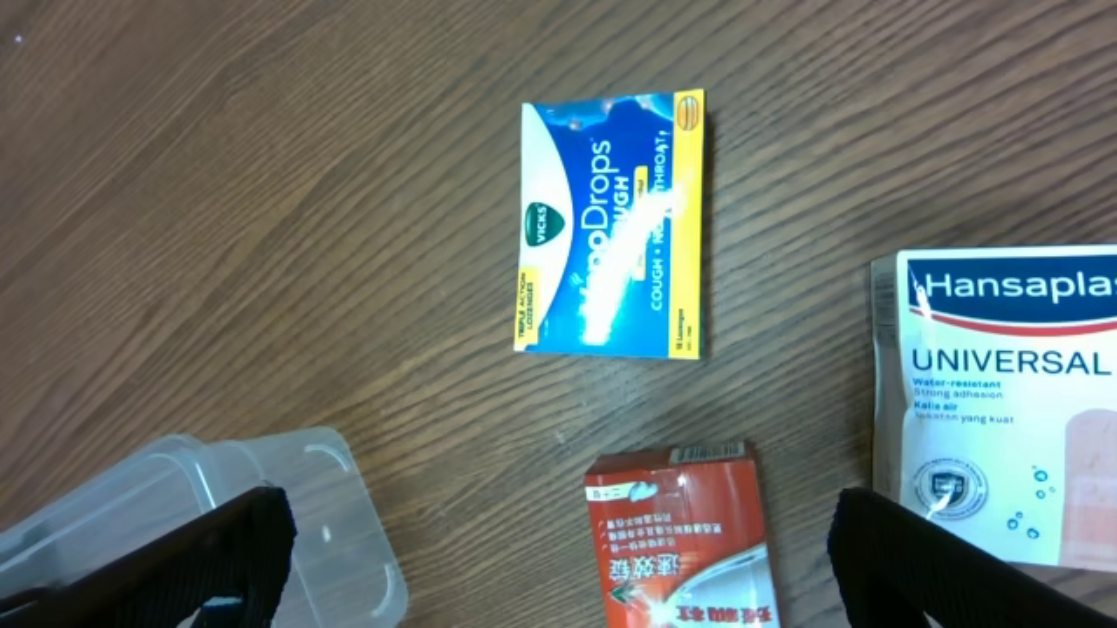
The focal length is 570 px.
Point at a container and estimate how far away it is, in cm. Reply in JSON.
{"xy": [149, 503], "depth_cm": 35.9}
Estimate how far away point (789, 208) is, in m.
0.246
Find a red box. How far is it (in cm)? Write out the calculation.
Pixel: (676, 515)
Edges: (597, 555), (764, 530)
Size in the image = √((764 − 597)² + (555 − 530)²) = 169 px
Real size ≈ 6.8 cm
Depth = focal length × real size ÷ size in the image = 570 × 6.8 ÷ 169 = 22.9 cm
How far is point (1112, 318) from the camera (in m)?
0.179
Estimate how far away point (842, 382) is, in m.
0.238
